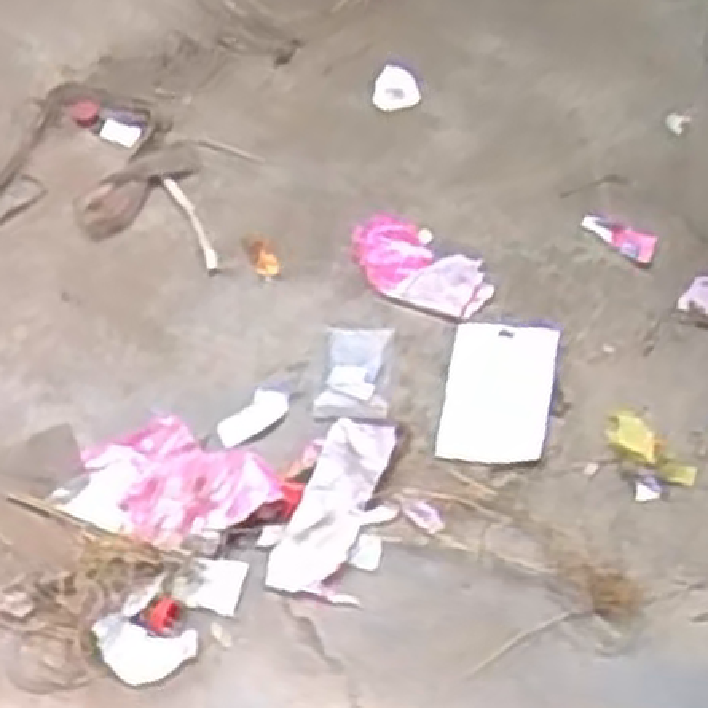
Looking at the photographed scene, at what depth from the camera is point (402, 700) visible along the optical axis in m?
1.188

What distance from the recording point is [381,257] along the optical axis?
5.056 feet

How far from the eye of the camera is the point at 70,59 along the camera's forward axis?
1849 millimetres

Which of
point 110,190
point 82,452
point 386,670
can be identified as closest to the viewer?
point 386,670

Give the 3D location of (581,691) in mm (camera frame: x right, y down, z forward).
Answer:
(214, 318, 1169)

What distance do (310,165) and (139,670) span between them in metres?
0.712

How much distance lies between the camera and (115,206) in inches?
63.09

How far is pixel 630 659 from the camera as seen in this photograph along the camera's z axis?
1185 mm

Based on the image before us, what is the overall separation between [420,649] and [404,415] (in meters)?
0.285

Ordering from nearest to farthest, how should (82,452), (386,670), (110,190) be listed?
1. (386,670)
2. (82,452)
3. (110,190)

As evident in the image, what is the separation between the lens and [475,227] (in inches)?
61.91

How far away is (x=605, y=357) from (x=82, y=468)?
588 millimetres

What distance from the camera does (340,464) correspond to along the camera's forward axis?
4.341 ft

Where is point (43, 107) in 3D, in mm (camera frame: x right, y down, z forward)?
(-410, -325, 1738)

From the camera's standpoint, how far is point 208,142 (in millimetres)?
1668

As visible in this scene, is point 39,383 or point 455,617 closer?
point 455,617

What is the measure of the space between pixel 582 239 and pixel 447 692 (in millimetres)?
618

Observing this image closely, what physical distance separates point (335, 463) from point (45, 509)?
30.6cm

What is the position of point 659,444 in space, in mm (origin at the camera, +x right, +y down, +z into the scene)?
(326, 96, 1337)

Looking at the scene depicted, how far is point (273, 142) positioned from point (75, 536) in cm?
62.0

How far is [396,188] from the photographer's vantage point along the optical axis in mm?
1607

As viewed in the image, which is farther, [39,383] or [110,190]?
[110,190]

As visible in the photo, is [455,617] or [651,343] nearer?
[455,617]
